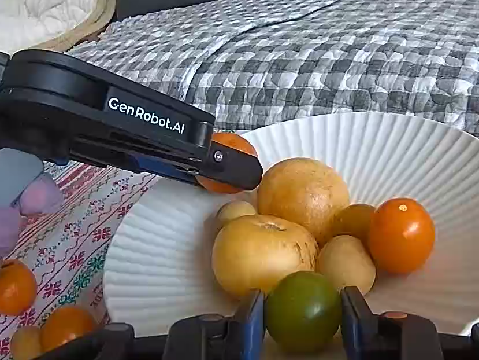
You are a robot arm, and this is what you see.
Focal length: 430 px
depth of the green fruit at column 303, row 305 - 13 cm
the orange tomato-like fruit at column 399, row 227 grasp width - 3 cm
estimated 3D distance, the white plate at column 159, row 279 to the green fruit at column 303, row 305 - 10 cm
depth to the orange tomato-like fruit at column 399, row 227 - 18 cm
range to the white plate - 20 cm
